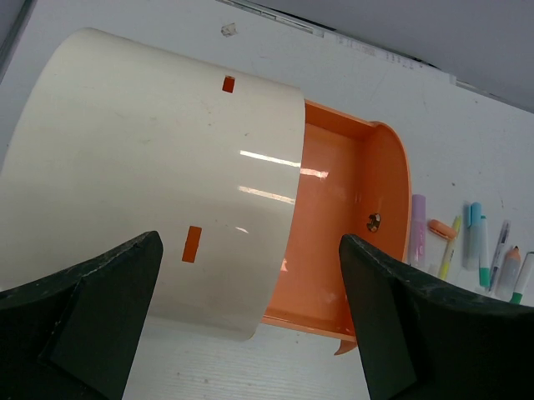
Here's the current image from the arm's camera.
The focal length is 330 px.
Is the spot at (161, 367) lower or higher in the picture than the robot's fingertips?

lower

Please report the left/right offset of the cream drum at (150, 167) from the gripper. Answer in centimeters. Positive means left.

5.9

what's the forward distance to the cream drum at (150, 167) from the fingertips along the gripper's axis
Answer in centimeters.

5.4

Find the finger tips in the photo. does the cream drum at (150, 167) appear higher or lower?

higher

